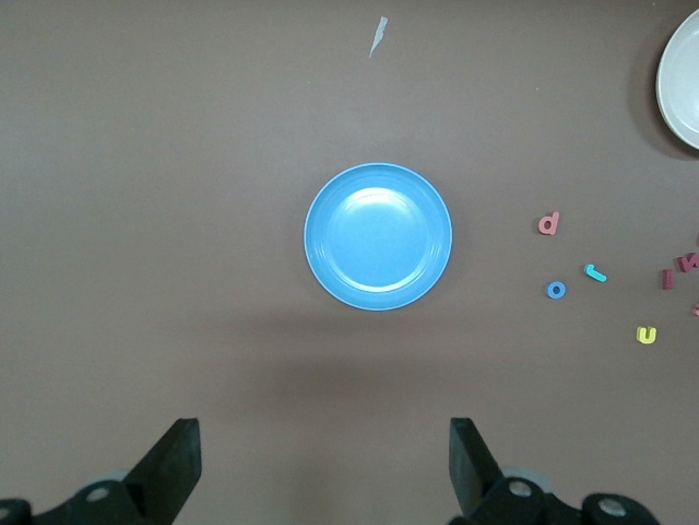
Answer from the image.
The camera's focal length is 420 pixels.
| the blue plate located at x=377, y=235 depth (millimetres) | 583 |
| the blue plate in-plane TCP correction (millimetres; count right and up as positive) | [+43, +68] |
